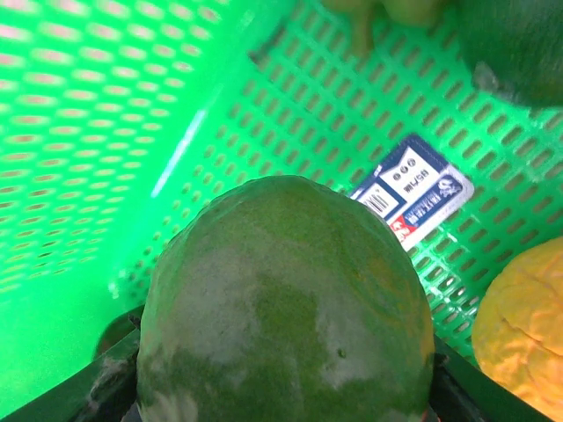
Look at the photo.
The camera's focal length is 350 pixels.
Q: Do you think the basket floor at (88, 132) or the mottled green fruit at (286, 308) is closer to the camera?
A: mottled green fruit
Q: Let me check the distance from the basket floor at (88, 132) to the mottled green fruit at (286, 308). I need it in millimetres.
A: 106
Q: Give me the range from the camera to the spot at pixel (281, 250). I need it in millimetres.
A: 61
